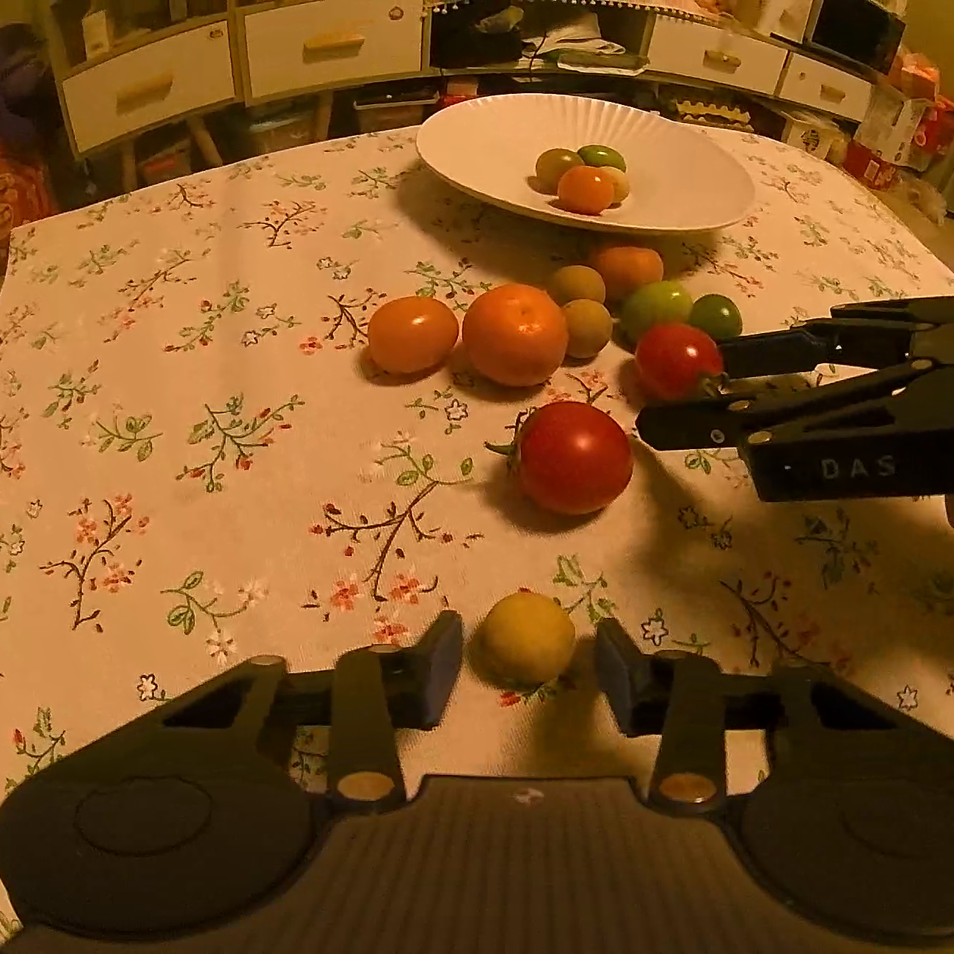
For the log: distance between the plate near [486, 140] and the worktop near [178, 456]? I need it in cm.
23.7 centimetres
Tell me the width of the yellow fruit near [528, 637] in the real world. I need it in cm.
2.3 centimetres
